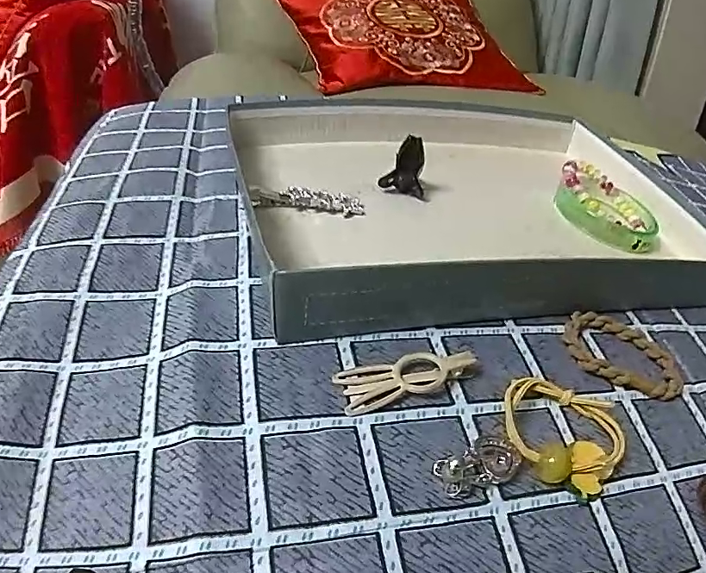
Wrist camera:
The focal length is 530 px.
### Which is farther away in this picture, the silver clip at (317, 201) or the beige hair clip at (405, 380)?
the silver clip

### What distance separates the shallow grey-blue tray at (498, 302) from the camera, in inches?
about 9.0 in

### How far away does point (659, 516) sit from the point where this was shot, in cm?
about 16.0 cm

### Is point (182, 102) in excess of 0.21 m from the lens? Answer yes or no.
yes

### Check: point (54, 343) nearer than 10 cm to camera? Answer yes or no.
no

